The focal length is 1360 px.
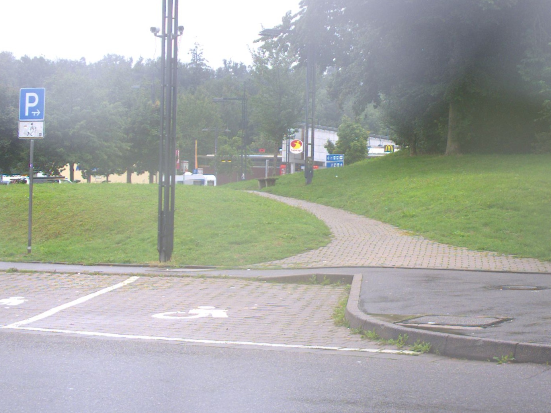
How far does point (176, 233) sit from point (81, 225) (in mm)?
5378

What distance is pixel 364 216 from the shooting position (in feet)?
107

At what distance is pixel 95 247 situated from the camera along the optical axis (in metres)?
25.8

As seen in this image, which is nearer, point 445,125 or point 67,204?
point 67,204

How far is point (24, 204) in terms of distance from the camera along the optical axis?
99.8ft

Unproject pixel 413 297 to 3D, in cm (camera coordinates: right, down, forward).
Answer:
(161, 105, 1591)

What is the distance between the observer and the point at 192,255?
24.1 m

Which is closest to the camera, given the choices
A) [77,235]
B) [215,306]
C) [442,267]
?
[215,306]

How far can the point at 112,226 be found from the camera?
1089 inches

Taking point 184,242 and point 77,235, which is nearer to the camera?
point 184,242

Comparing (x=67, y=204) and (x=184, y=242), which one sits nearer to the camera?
(x=184, y=242)

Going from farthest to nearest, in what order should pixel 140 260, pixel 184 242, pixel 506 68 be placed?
pixel 506 68
pixel 184 242
pixel 140 260

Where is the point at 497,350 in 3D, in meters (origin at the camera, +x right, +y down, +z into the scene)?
(1.87, 1.20, 11.46)

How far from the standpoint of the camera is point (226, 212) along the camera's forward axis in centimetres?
2759

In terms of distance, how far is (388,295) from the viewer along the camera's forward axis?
1610 cm

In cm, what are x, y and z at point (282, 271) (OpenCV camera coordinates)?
(10, 99, 2107)

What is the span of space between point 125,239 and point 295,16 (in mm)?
20736

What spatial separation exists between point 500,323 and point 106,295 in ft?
22.6

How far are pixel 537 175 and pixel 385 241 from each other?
1078 centimetres

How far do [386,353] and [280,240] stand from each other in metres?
12.8

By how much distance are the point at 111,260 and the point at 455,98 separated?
996 inches

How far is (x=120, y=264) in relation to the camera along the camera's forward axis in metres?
23.4

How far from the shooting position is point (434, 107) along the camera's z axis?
166ft
